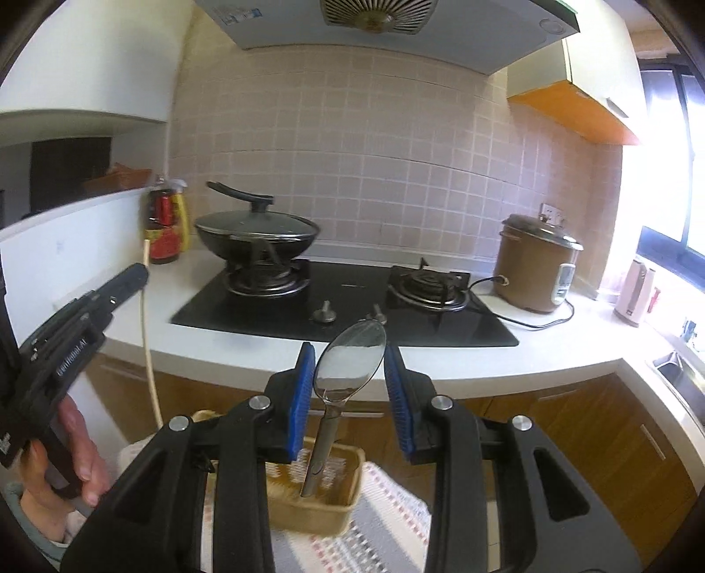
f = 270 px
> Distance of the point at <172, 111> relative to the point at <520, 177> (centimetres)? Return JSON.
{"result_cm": 133.5}
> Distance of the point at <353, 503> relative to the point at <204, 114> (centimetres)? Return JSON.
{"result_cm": 108.9}
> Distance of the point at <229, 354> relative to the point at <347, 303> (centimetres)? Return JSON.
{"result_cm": 28.6}
